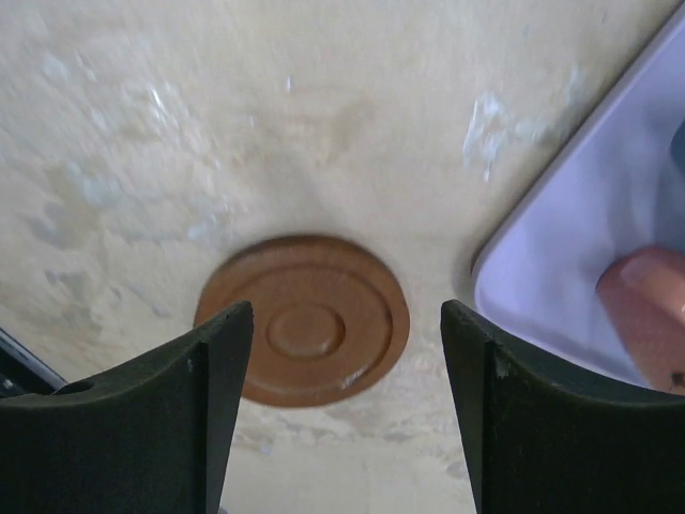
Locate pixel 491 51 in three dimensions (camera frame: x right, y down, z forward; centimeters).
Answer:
(5.5, -8.2, 16.1)

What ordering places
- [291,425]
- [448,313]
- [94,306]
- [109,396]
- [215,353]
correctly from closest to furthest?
[109,396]
[215,353]
[448,313]
[94,306]
[291,425]

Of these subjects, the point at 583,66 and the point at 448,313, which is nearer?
the point at 448,313

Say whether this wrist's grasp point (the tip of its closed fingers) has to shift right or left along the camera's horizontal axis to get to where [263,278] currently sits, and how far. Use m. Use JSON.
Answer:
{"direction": "left", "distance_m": 0.039}

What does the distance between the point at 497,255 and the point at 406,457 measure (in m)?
0.176

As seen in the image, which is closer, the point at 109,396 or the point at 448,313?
the point at 109,396

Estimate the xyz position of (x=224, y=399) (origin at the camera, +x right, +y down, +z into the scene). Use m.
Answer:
(-0.035, 0.038, 0.115)

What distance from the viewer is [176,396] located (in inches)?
3.31

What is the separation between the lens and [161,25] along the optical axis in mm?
143

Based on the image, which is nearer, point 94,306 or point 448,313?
point 448,313

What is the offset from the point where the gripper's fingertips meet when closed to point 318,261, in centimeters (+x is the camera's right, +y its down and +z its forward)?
(-1.3, -1.6, 4.3)

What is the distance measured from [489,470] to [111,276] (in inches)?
7.00

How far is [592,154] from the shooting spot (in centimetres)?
18.7

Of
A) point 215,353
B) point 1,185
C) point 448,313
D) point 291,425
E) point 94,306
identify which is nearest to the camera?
point 215,353

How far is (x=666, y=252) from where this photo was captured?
223 mm

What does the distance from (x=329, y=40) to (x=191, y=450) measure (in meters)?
0.139

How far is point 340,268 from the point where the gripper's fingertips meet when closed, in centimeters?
4.9

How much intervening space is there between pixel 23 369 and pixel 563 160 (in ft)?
0.925

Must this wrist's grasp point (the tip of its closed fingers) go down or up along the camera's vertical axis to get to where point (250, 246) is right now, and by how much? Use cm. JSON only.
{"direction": "up", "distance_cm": 2.3}

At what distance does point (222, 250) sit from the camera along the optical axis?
0.636ft

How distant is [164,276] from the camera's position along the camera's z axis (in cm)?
19.7

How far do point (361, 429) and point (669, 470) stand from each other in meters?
0.249

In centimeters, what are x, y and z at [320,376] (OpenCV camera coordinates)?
(-1.6, 6.3, 23.3)

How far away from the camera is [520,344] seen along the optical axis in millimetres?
101

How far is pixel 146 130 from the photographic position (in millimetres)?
161

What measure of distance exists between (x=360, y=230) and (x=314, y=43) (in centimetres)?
8.1

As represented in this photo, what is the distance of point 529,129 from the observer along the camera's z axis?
0.591ft
